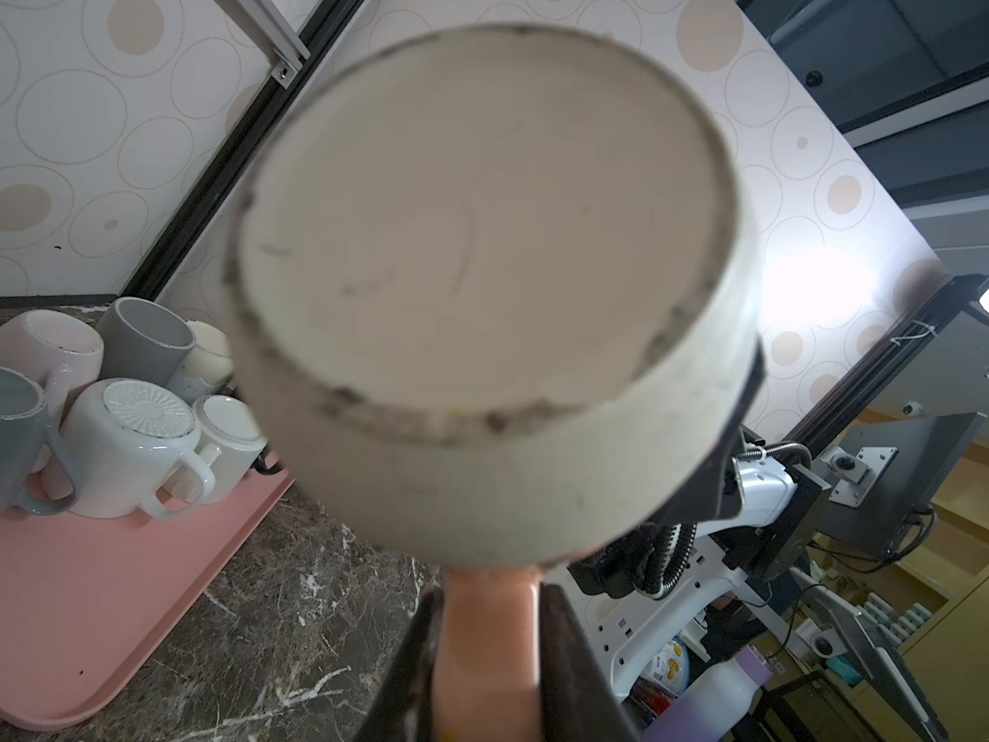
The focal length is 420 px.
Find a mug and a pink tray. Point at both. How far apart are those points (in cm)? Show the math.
Mug: pixel (130, 431), depth ≈ 34.2 cm
Pink tray: pixel (35, 614), depth ≈ 28.7 cm
Offset in the image plane ≈ 11.2 cm
Depth offset = 34.2 − 28.7 = 5.5 cm
Straight-line distance = √(offset in the image plane² + depth offset²) = √(11.2² + 5.5²) = 12.5 cm
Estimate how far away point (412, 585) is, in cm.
60.3
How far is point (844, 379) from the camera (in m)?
0.749
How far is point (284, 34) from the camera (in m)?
0.543
